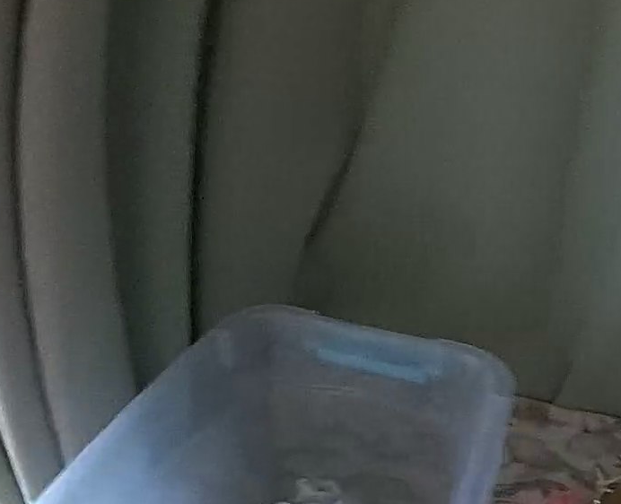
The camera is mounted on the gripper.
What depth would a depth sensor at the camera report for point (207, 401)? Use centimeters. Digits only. 41.7
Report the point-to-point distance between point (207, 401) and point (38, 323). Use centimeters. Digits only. 14.9
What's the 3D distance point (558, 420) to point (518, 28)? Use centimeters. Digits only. 40.0
